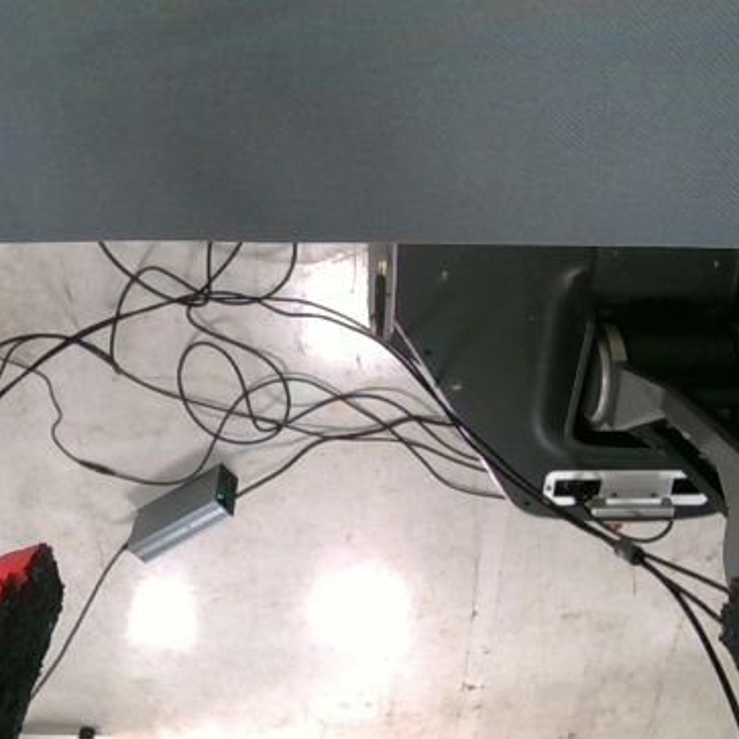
The grey box is how far from the camera, in metres? Round it. -> 1.4
How long is the grey box from one end to the other, in metres? Round it. -> 0.2
